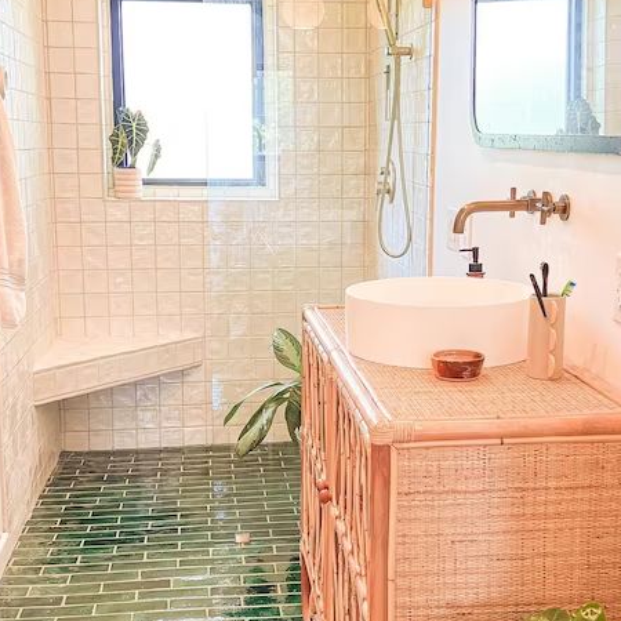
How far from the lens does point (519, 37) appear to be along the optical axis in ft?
7.34

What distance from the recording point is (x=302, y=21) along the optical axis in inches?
145

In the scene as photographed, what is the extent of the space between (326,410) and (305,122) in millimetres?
1876

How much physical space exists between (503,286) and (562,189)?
0.84ft

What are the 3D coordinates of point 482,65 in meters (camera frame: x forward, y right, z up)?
(2.53, 0.46, 0.66)

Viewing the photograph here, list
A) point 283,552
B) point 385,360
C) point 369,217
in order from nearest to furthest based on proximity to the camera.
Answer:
point 385,360, point 283,552, point 369,217

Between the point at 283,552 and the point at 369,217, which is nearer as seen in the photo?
the point at 283,552

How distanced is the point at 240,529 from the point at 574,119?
211cm

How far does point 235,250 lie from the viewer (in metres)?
3.89

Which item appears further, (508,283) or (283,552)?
(283,552)

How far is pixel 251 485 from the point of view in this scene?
390 cm

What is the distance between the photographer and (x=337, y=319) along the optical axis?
2441mm

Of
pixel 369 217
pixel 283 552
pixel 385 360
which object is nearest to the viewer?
pixel 385 360

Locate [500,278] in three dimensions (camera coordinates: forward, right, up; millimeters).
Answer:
(2466, 497, 85)

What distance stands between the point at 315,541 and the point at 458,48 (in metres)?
1.49

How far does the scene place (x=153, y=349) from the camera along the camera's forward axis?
411 centimetres

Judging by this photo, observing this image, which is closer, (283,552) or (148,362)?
(283,552)

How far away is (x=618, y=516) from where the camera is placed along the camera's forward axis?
159 cm

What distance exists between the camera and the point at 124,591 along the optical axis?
299cm

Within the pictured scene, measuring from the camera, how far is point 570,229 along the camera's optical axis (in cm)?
198

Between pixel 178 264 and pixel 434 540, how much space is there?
9.54 ft

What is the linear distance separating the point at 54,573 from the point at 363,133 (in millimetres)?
2003

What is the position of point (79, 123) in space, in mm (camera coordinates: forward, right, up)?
(4173, -1015, 822)
